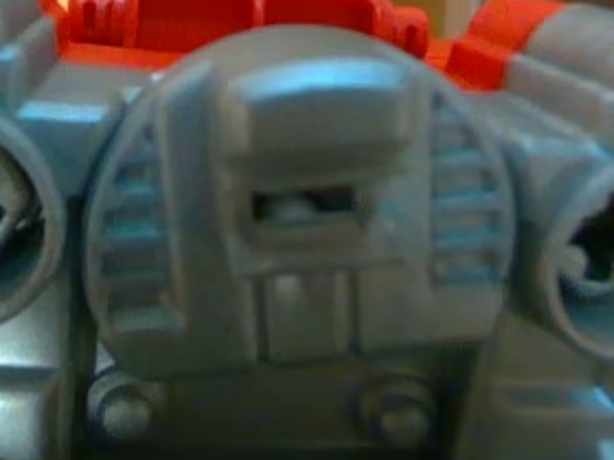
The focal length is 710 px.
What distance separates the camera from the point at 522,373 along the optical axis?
0.234ft

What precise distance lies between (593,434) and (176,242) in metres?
0.042

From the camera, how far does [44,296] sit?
0.202 ft

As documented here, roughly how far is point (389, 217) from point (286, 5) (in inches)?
1.44

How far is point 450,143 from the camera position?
0.207 feet

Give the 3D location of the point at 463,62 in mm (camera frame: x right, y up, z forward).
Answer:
(18, 20, 86)

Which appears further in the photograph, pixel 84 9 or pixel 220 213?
pixel 84 9

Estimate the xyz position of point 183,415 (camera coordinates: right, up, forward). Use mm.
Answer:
(-12, -18, 70)

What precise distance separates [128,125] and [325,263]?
0.069 feet

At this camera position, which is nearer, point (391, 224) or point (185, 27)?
point (391, 224)

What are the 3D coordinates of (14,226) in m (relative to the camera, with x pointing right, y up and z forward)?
(-0.026, 0.000, 0.061)

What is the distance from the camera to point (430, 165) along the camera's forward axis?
6.3 centimetres

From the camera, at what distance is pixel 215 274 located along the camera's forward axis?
63 mm

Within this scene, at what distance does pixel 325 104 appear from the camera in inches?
2.28

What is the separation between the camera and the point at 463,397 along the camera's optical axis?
7.2 cm

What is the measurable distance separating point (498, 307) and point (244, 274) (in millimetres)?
23

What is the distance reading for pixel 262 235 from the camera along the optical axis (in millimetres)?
62

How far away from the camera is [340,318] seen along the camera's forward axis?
66 millimetres
